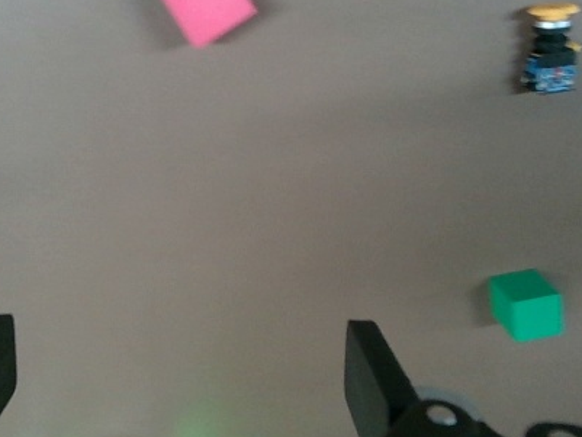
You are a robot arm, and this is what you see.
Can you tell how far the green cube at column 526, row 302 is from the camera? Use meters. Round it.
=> It's 0.57 m away.
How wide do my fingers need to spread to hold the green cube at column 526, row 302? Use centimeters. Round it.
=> Around 7 cm across.
